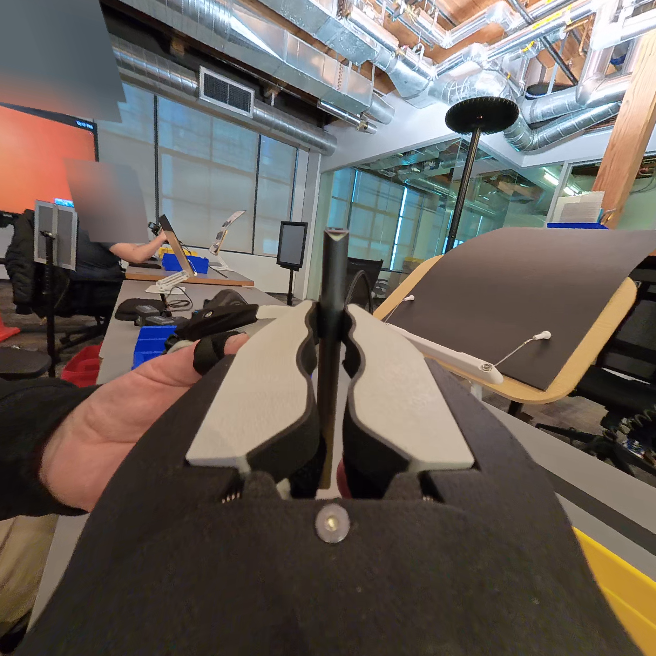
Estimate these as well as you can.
distance from the surface at (624, 414) to the slim dark hub located at (331, 320)? around 186.1 centimeters
distance from the surface at (277, 632) to the surface at (65, 466)? around 20.1 centimeters
distance from the surface at (68, 503) to the surface at (31, 478)? around 2.6 centimeters
